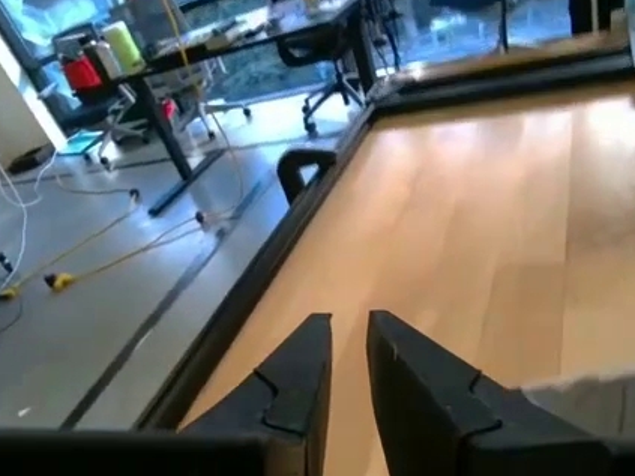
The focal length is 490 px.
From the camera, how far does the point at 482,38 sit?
2.849 meters

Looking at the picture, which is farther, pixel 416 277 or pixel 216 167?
pixel 216 167

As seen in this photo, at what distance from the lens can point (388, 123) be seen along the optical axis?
2.194ft

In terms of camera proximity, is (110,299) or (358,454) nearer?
(358,454)

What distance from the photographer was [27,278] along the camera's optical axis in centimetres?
262.8

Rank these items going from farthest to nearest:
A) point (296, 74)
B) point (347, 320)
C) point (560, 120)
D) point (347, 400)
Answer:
point (296, 74) → point (560, 120) → point (347, 320) → point (347, 400)

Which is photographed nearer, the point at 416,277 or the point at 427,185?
the point at 416,277

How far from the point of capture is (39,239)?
3.033 m

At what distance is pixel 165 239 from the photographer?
2.501m

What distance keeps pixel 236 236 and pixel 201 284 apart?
0.347 m

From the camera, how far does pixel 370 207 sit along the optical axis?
1.661 feet

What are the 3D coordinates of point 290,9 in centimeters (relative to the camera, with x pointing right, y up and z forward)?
(-12.1, 99.2, 213.5)

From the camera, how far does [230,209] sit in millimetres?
2556

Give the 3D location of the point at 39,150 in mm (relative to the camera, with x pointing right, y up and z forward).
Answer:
(-2592, 811, 4396)

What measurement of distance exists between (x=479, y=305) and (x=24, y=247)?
131.15 inches

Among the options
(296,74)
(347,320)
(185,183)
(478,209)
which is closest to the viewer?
(347,320)

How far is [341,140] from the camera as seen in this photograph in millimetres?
623

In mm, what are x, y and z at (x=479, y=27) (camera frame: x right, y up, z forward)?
(915, 1191, 2835)

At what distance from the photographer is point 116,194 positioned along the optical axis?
327.5 cm

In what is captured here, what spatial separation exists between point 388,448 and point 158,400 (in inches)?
12.05

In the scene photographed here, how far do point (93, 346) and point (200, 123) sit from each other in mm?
2279

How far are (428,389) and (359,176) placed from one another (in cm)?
50.9

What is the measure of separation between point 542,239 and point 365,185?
209 mm
